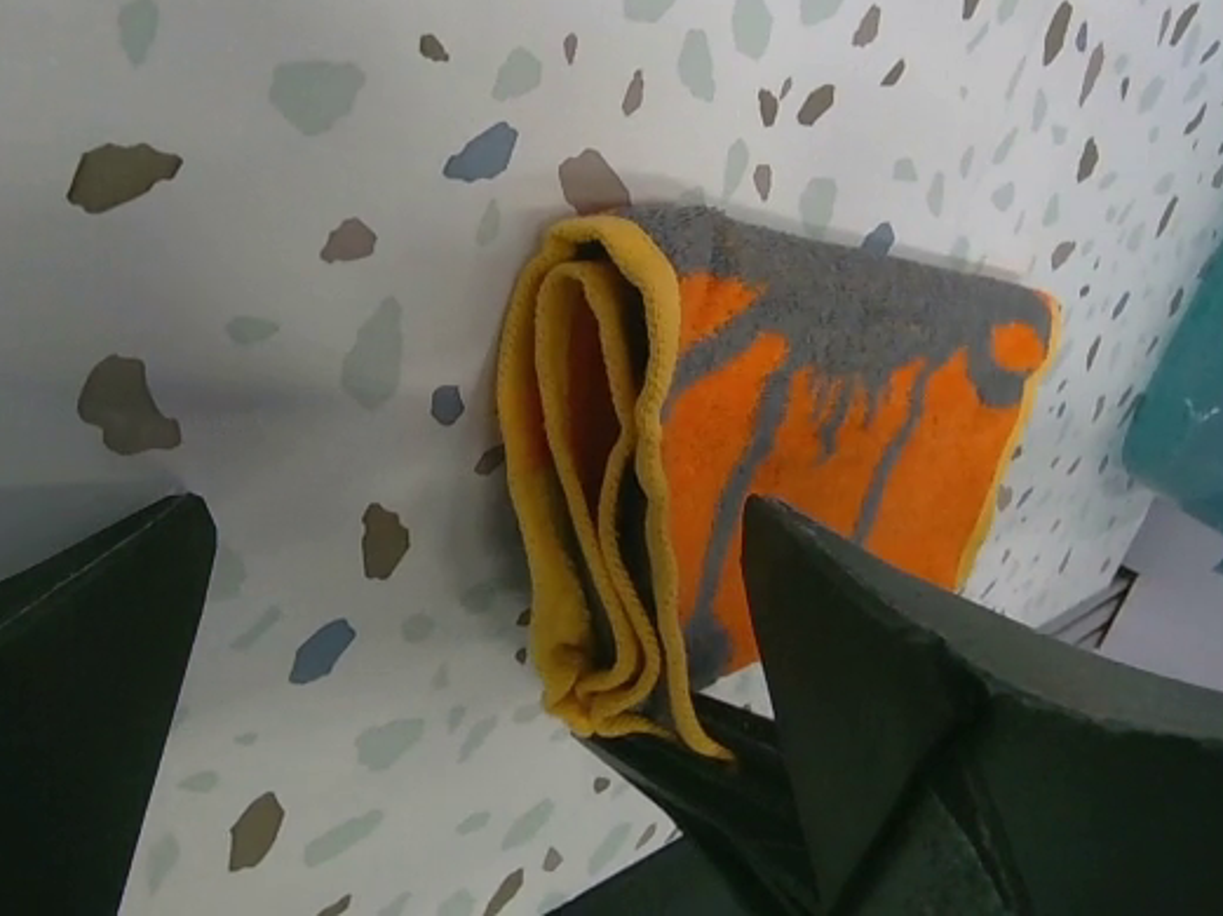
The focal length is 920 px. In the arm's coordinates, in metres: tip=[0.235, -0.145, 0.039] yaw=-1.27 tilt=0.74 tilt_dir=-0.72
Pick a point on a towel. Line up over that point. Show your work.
Towel: at (698, 362)
Spot straight below the gripper: (371, 428)
Error right in the picture: about 0.072 m
Error up in the picture: about -0.002 m
Picture right, in the arm's axes = (cos(yaw), sin(yaw)) = (cos(-1.27), sin(-1.27)) = (0.296, -0.955)
Picture up, in the arm's axes = (-sin(yaw), cos(yaw)) = (0.955, 0.296)
Move = error right * picture right + error up * picture up = 0.072 * (0.296, -0.955) + (-0.002) * (0.955, 0.296) = (0.019, -0.069) m
Target = tip + move = (0.235, -0.145) + (0.019, -0.069) = (0.254, -0.214) m
Distance to move = sqrt(0.019^2 + (-0.069)^2) = 0.072 m
Lined up before moving (within 0.02 m)? 0.072 >= 0.02, so no
